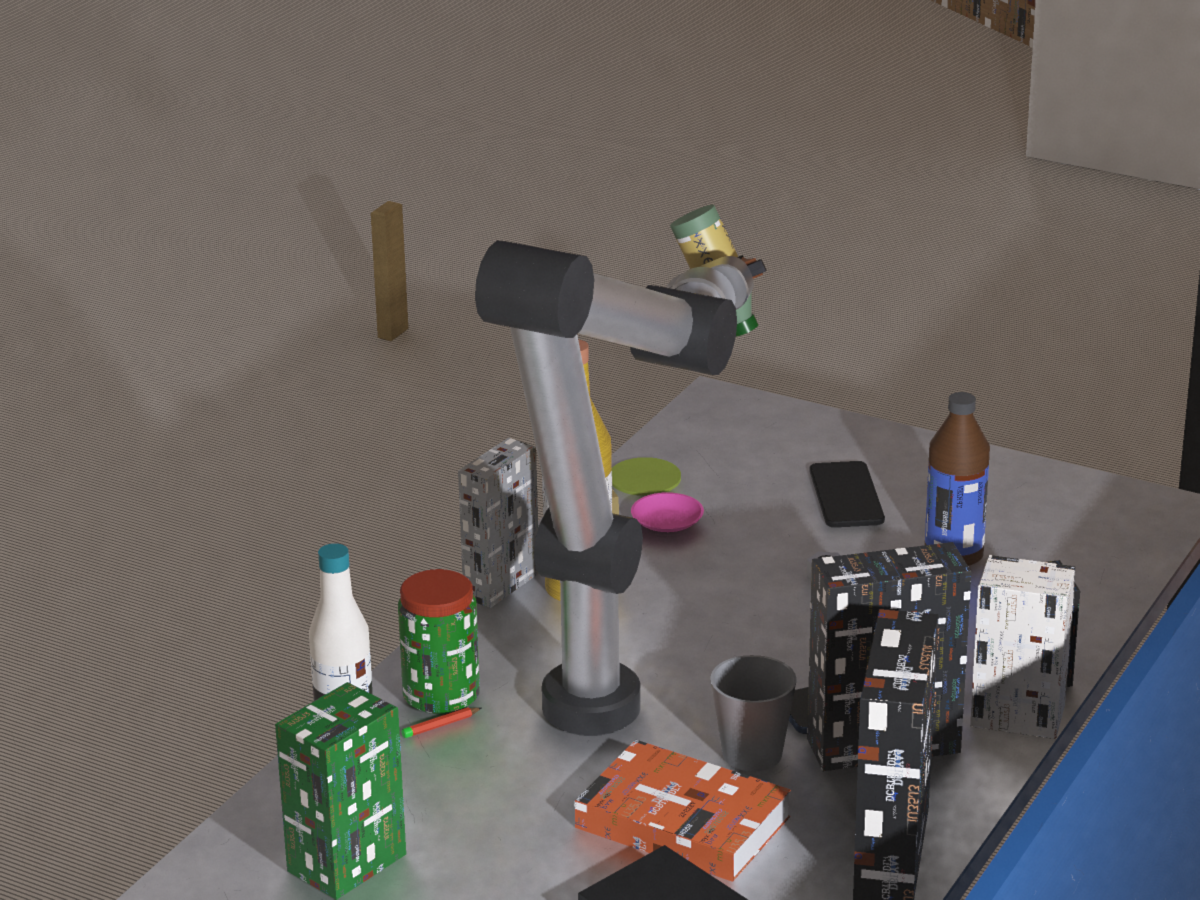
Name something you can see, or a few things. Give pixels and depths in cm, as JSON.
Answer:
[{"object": "box", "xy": [341, 789], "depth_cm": 266.0}, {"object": "book", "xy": [683, 808], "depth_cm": 277.5}]

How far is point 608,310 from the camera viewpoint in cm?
270.1

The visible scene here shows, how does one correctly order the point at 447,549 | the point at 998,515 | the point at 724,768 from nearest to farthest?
the point at 724,768, the point at 998,515, the point at 447,549

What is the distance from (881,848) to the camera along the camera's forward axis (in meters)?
2.66

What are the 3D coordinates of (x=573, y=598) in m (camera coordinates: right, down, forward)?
(-0.027, 0.150, 2.888)

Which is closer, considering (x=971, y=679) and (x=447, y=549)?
(x=971, y=679)

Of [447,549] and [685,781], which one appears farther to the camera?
[447,549]

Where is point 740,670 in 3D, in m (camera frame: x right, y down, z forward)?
(0.143, 0.224, 2.904)

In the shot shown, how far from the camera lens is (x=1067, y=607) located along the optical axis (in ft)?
9.39

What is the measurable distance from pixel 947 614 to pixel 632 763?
1.133 ft

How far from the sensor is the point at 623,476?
341.1 centimetres

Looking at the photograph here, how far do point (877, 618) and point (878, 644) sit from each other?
4.6cm

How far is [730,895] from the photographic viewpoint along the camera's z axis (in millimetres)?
2643

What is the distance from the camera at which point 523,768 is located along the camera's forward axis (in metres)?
2.89

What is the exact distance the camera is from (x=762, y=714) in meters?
2.84

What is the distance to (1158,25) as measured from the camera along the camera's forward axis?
19.724 feet

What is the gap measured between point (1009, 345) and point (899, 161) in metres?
0.91

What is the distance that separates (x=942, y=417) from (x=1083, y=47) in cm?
125.2
